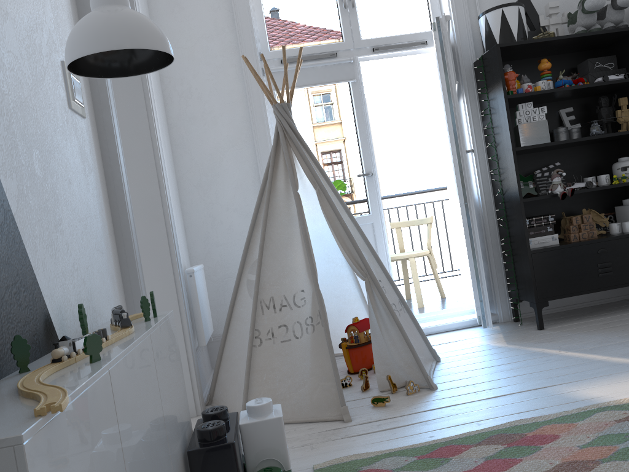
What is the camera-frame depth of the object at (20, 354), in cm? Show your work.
Edge pixels: (20, 335), (20, 373)
Physical size across the view ≈ 6.3 cm
Size in the image = 373 - 335 = 38 px
Focal length ≈ 540 px
Distance = focal length · physical size / size in the image = 540 · 6.3 / 38 = 89.5 cm
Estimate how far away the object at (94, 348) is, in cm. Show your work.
Edge pixels: (92, 333), (92, 363)
Physical size across the view ≈ 5.0 cm
Size in the image = 363 - 333 = 30 px
Distance = focal length · physical size / size in the image = 540 · 5.0 / 30 = 90.0 cm
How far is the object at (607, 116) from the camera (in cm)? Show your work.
Edge pixels: (606, 96), (605, 132)
Physical size across the view ≈ 23.0 cm
Size in the image = √((606 - 605)² + (132 - 96)²) = 36 px
Distance = focal length · physical size / size in the image = 540 · 23.0 / 36 = 345.0 cm
